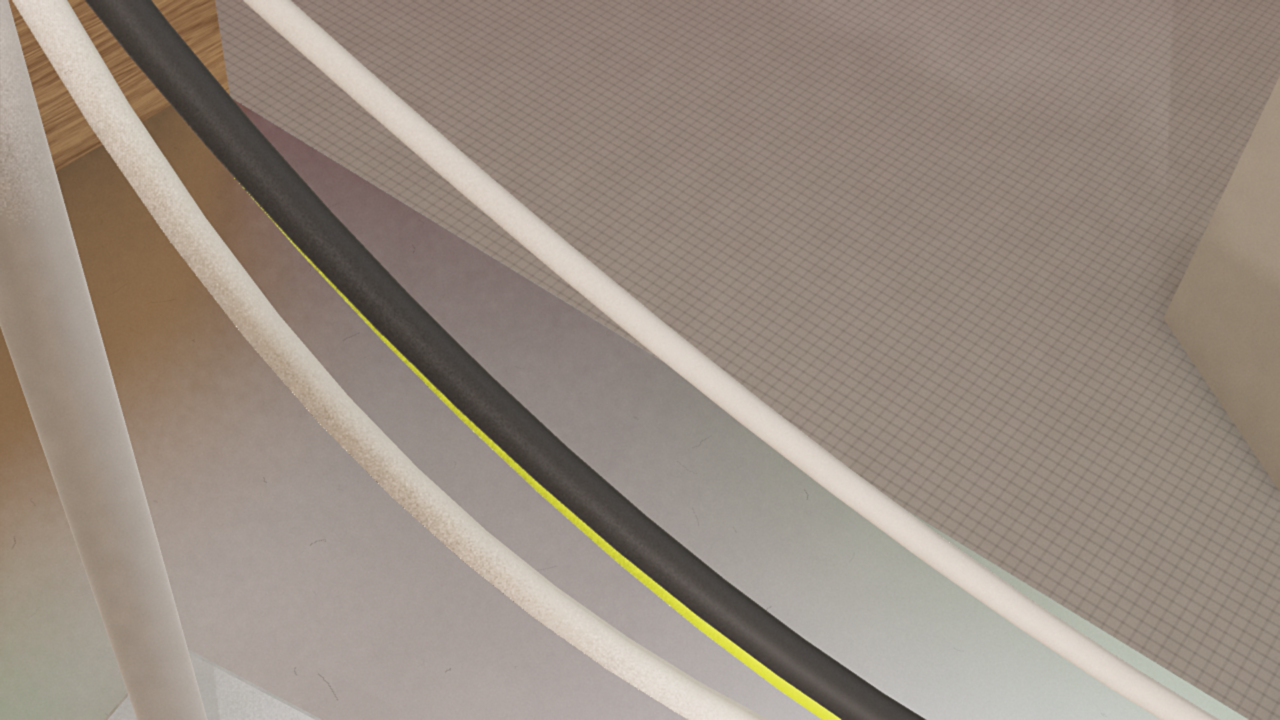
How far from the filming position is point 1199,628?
1.52 meters

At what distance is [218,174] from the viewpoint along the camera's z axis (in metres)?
0.70

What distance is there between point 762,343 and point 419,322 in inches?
59.57

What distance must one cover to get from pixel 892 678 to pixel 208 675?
0.24m

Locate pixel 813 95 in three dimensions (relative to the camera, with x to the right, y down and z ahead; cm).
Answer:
(24.5, -37.3, 208.7)

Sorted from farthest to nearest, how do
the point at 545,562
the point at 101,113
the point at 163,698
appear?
the point at 545,562, the point at 163,698, the point at 101,113

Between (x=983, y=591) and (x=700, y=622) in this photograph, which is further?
(x=700, y=622)

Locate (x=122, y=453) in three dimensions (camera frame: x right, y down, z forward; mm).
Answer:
(-117, 21, 336)

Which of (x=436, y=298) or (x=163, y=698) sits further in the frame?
(x=436, y=298)

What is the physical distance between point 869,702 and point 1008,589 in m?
0.04

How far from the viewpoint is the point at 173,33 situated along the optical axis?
0.761 feet

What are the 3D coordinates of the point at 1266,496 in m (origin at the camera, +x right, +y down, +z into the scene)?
(0.698, 0.152, 1.649)

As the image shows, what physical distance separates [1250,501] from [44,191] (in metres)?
1.59

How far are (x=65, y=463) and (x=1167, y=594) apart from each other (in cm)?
141.3

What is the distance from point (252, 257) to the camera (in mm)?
663

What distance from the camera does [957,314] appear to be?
180.8cm

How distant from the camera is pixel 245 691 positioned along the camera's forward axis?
501 millimetres

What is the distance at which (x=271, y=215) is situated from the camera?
0.792 ft

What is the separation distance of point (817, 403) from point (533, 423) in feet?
4.77

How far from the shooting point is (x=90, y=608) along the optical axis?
1.755 ft

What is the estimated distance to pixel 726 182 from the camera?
1944 mm

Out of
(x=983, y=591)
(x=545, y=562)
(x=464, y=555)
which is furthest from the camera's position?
(x=545, y=562)
